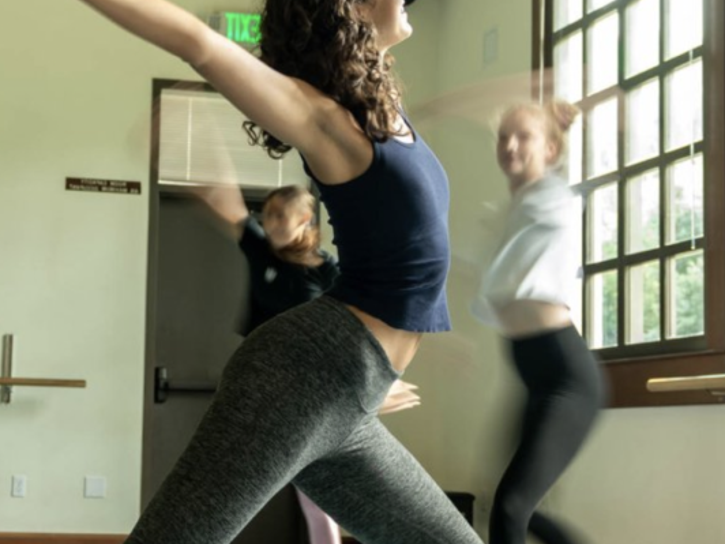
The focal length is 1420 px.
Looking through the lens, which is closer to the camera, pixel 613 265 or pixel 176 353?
pixel 613 265

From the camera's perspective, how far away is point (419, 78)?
735cm

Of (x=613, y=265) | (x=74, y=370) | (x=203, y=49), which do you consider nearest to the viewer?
(x=203, y=49)

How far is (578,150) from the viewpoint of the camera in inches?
227

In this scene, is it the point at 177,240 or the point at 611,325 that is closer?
the point at 611,325

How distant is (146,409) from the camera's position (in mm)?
6737

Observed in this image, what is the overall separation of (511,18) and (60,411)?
2757 mm

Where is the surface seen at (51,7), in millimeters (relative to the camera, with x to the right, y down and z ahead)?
(-1514, -1285, 6901)

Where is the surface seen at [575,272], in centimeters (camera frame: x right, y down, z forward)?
(47, 0, 314)

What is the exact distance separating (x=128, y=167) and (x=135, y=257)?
1.43ft

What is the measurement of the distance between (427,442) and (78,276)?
187 centimetres

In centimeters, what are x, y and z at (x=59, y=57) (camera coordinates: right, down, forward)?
(-146, -103, 684)

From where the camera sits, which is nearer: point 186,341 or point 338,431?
point 338,431

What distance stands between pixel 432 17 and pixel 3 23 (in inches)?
84.8

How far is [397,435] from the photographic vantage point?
22.3 feet

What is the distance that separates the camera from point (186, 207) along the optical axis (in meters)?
6.93

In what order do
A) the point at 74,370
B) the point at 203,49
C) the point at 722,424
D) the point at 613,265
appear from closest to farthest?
1. the point at 203,49
2. the point at 722,424
3. the point at 613,265
4. the point at 74,370

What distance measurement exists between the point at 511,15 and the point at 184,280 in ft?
6.58

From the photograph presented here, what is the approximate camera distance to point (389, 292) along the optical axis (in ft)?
4.96

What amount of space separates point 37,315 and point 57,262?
0.88 feet

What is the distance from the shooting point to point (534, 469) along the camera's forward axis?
2811mm

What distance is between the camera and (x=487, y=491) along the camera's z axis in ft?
21.0

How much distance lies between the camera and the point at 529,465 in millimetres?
2815
